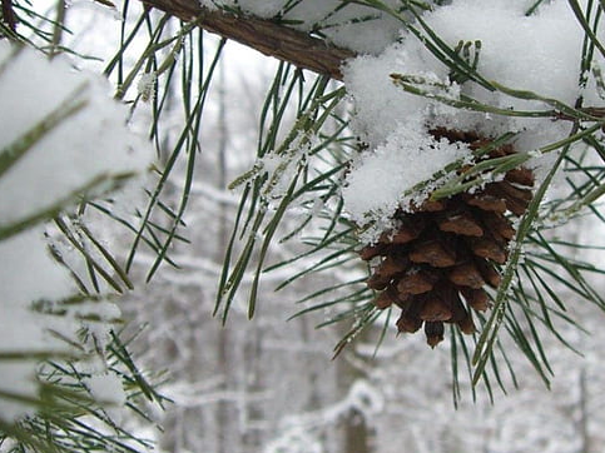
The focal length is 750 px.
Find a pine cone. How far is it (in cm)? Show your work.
Pixel: (447, 249)
Edge pixels: (397, 324), (512, 152)
Apparent size = sqrt((512 - 397)^2 + (324 - 152)^2) = 207 px
Physical size ≈ 5.2 cm
Depth = focal length * physical size / apparent size = 750 * 5.2 / 207 = 18.8 cm
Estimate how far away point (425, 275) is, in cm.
18.3
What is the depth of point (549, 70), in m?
0.18
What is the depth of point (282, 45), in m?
0.20
